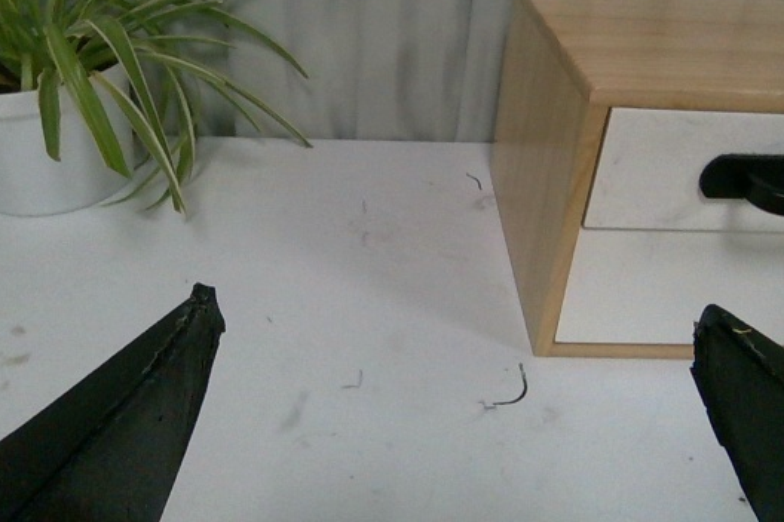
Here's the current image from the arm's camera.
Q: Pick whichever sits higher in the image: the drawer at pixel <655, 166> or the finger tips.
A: the drawer at pixel <655, 166>
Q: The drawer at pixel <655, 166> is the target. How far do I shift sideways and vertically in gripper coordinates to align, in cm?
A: 14.0 cm right, 9.5 cm down
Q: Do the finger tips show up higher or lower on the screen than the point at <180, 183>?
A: lower
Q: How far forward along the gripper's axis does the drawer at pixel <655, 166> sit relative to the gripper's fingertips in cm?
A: about 21.6 cm
